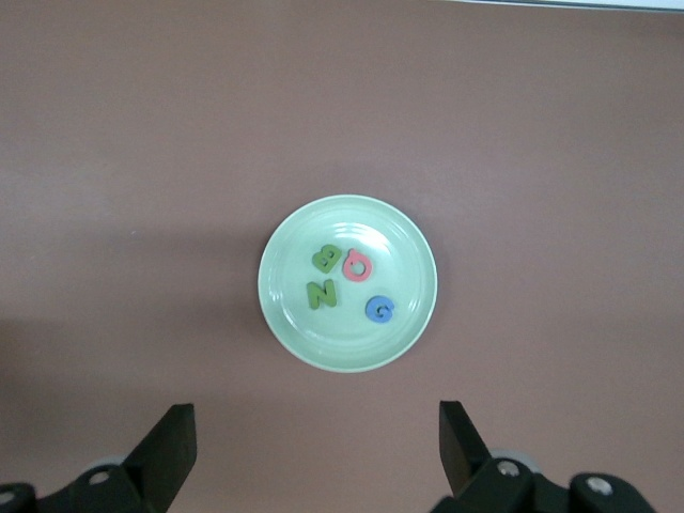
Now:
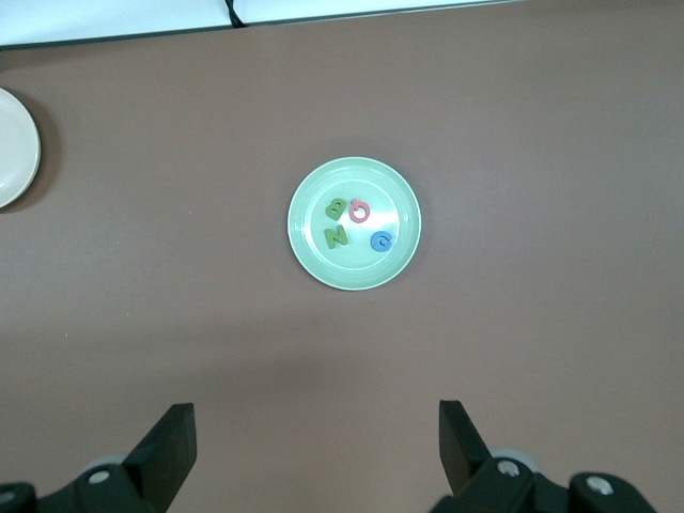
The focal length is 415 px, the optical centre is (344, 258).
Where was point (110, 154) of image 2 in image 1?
[31, 138]
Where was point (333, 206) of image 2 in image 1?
[324, 255]
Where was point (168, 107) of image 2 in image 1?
[117, 85]
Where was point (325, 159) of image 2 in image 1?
[322, 192]
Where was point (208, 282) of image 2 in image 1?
[147, 329]
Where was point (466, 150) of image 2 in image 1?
[510, 205]
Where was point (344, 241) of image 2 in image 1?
[332, 301]
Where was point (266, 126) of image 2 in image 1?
[249, 133]
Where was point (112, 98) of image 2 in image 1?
[40, 60]
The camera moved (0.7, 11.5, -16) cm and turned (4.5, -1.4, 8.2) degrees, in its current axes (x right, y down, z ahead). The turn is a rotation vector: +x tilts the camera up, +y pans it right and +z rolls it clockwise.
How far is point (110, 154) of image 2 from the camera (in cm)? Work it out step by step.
Same point in image 1: (31, 138)
Lens distortion: small
Without the rotation = (31, 138) rotated by (-4.5, 1.4, -8.2) degrees = (40, 218)
Disparity in x = 40 - 110 = -70 px
Pixels from centre = 40 - 344 = -304 px
Depth = (focal length * move right - pixels from centre * move ahead) / disparity = (415 * 0.7 - (-304) * (-16)) / (-70) = (290.5 - 4864) / (-70) = -4573.5 / (-70) = 65.3 cm
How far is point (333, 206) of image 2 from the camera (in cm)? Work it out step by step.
Same point in image 1: (324, 255)
Lens distortion: small
Without the rotation = (324, 255) rotated by (-4.5, 1.4, -8.2) degrees = (336, 290)
Disparity in y = 290 - 206 = 84 px
Pixels from centre = 290 - 258 = 32 px
Depth = (focal length * move down - pixels from centre * move ahead) / disparity = (415 * 11.5 - 32 * (-16)) / 84 = (4772.5 - (-512)) / 84 = 5284.5 / 84 = 62.9 cm
